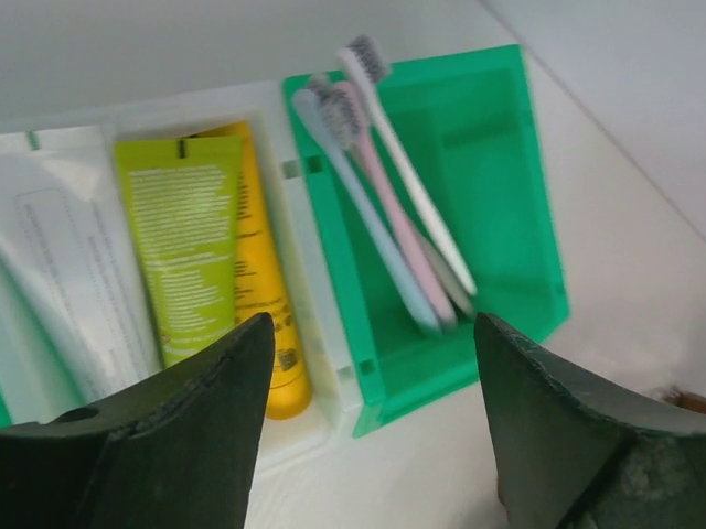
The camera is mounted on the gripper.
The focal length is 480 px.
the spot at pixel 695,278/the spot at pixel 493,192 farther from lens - the spot at pixel 695,278
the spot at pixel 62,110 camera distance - 0.23m
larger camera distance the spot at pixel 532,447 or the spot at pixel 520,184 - the spot at pixel 520,184
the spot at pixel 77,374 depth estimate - 0.19m
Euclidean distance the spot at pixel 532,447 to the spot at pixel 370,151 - 0.14m
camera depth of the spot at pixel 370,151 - 0.20m
